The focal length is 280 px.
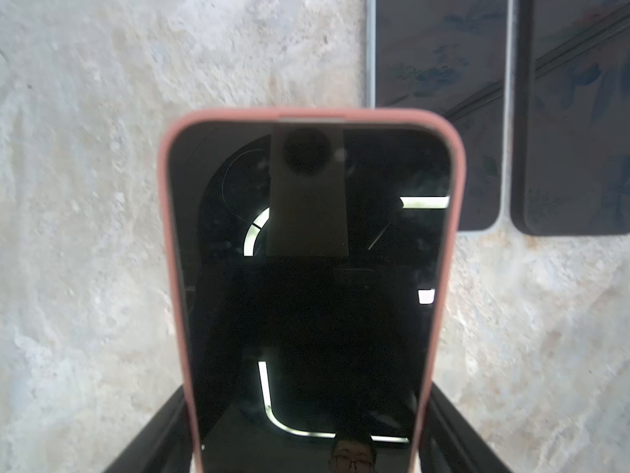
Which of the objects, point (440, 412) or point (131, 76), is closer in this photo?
point (440, 412)

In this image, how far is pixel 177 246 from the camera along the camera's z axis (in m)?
0.069

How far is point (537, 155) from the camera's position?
15.7 centimetres

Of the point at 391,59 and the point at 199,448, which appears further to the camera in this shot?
the point at 391,59

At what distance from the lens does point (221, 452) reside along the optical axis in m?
0.083

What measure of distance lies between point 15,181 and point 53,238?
3.3 cm

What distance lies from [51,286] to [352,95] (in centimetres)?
18.9

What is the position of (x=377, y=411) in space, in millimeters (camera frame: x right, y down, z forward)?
(18, 49, 84)

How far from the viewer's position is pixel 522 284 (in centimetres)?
17.1

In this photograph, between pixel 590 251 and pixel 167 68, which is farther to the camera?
pixel 590 251

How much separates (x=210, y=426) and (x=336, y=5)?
7.41 inches

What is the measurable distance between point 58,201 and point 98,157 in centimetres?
3.0

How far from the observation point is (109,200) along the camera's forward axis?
14.4 centimetres

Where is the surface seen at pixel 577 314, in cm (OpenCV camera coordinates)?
(15.9, 4.4, 17.6)

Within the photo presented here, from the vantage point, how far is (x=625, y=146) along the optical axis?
16.1cm

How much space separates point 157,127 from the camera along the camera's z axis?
0.145m

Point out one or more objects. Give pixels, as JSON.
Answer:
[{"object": "pink phone case", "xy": [170, 241]}, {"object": "dark-screened phone", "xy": [308, 285]}]

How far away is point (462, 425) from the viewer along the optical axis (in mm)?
73
